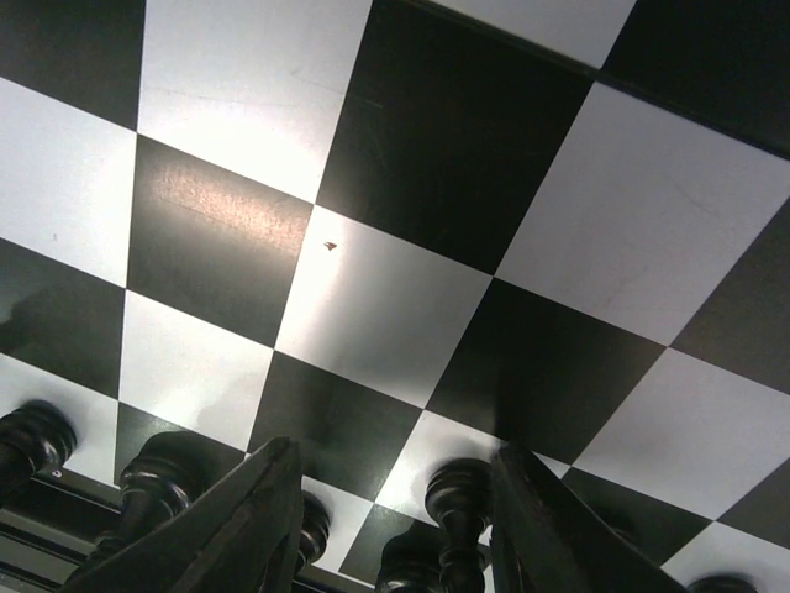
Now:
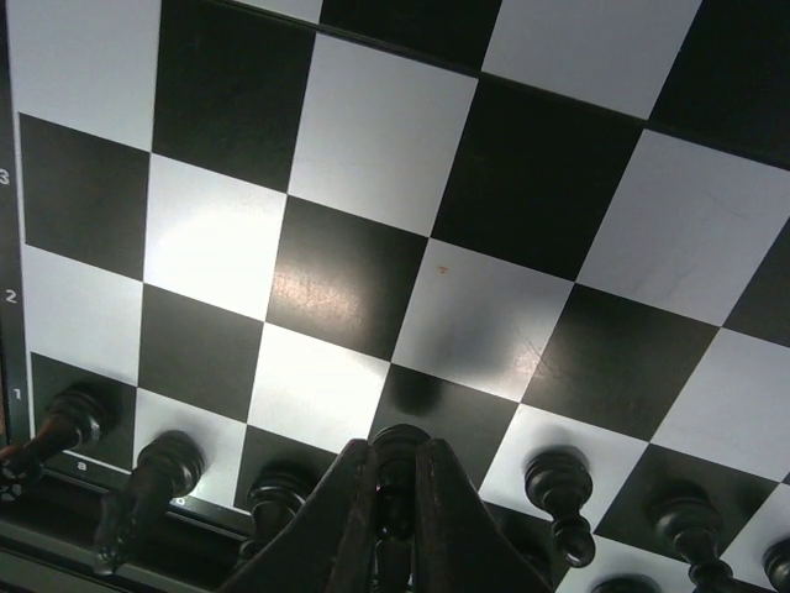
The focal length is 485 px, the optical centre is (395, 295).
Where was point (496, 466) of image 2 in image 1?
[396, 474]
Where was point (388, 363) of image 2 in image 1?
[271, 350]
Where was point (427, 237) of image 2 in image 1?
[312, 204]
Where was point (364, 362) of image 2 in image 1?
[244, 346]
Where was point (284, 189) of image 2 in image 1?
[132, 126]
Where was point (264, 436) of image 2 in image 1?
[140, 416]
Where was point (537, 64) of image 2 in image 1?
out of view
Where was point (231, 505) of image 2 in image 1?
[111, 483]
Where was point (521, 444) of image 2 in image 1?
[424, 453]
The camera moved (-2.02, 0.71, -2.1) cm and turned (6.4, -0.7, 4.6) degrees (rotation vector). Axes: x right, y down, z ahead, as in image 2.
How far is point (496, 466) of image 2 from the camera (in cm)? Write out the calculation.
Same point in image 1: (396, 474)
Lens distortion: small
Without the rotation = (396, 474) rotated by (-6.4, 0.7, -4.6) degrees = (419, 538)
Disparity in x = 419 - 496 = -77 px
Pixels from centre = 419 - 395 = 24 px
Depth = (focal length * move right - pixels from centre * move ahead) / disparity = (485 * (-2.02) - 24 * (-2.1)) / (-77) = (-979.7 - (-50.4)) / (-77) = -929.3 / (-77) = 12.1 cm
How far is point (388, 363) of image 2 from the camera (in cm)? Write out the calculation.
Same point in image 1: (271, 350)
Lens distortion: small
Without the rotation = (271, 350) rotated by (-6.4, 0.7, -4.6) degrees = (282, 415)
Disparity in x = 282 - 388 = -106 px
Pixels from centre = 282 - 395 = -113 px
Depth = (focal length * move right - pixels from centre * move ahead) / disparity = (485 * (-2.02) - (-113) * (-2.1)) / (-106) = (-979.7 - 237.3) / (-106) = -1217 / (-106) = 11.5 cm
